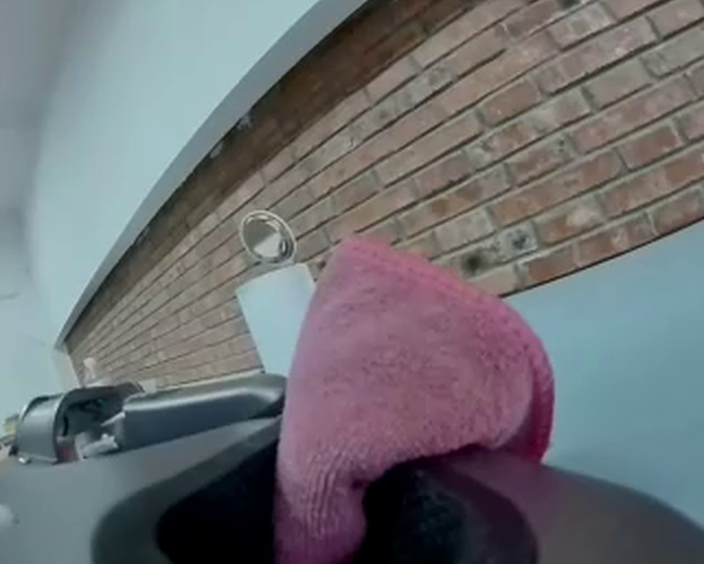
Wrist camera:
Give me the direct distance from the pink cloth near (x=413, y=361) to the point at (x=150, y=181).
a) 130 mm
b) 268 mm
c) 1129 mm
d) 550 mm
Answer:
c) 1129 mm
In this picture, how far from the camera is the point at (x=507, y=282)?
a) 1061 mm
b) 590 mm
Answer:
b) 590 mm
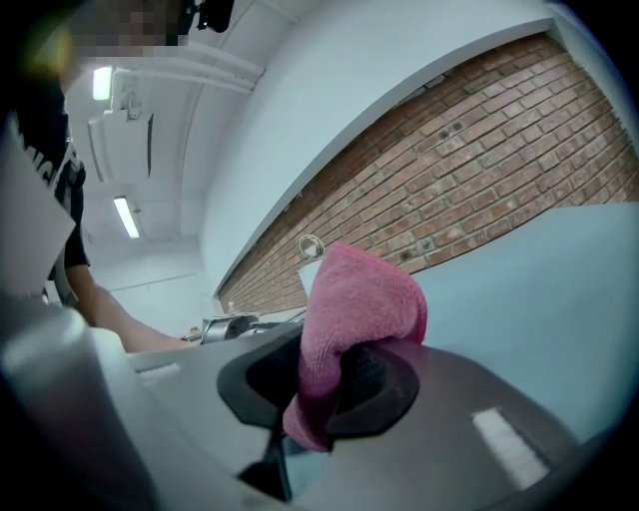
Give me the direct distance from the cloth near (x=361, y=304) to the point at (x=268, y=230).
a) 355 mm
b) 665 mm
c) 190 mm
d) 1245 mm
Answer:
d) 1245 mm
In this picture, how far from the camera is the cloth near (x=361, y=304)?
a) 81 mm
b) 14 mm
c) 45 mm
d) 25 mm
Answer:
a) 81 mm
